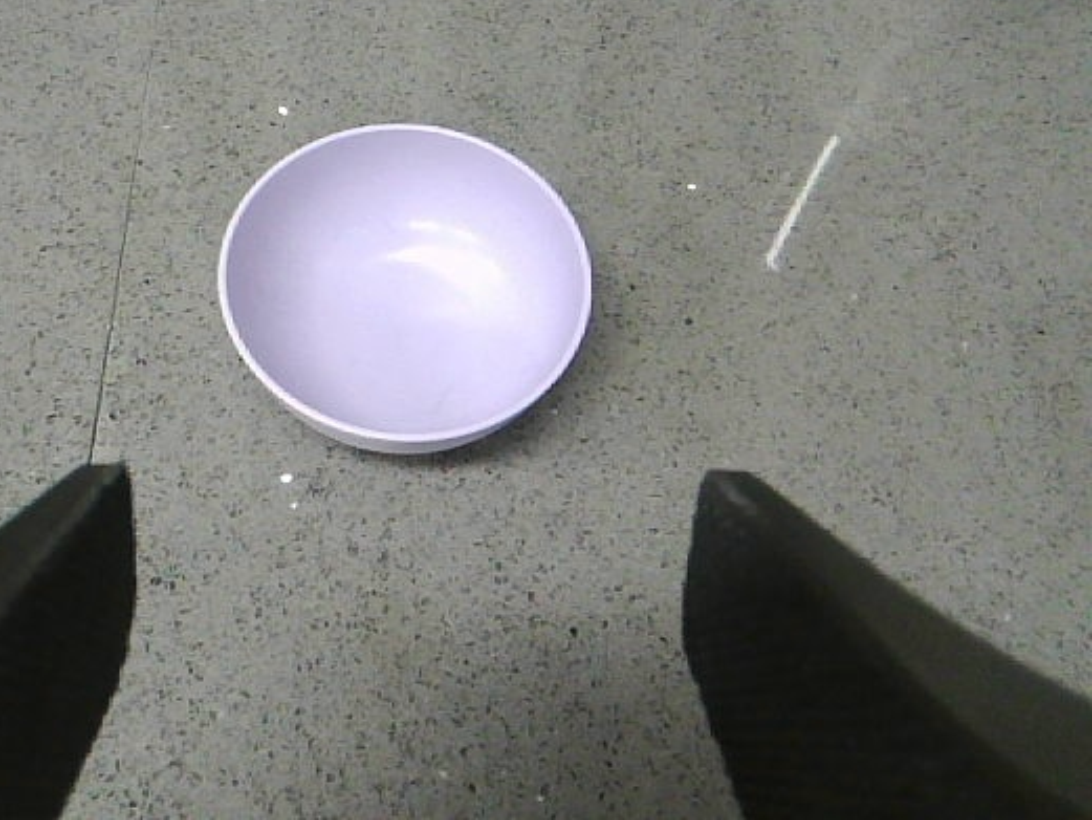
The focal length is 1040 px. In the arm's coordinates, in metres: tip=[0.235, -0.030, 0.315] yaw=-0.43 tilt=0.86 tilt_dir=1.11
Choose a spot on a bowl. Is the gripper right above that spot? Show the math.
Bowl: at (405, 273)
Going straight down, the gripper lands at: (372, 737)
Error right in the picture ≈ 0.008 m
Error up in the picture ≈ 0.170 m
Picture right, in the arm's axes = (cos(yaw), sin(yaw)) = (cos(-0.43), sin(-0.43)) = (0.909, -0.417)
Picture up, in the arm's axes = (-sin(yaw), cos(yaw)) = (0.417, 0.909)
Move = error right × picture right + error up × picture up = 0.008 × (0.909, -0.417) + 0.170 × (0.417, 0.909) = (0.078, 0.151) m
Target = tip + move = (0.235, -0.030) + (0.078, 0.151) = (0.313, 0.121) m
Distance to move = √(0.078² + 0.151²) = 0.170 m
Lined up (within 0.02 m)? 0.170 ≥ 0.02, so no
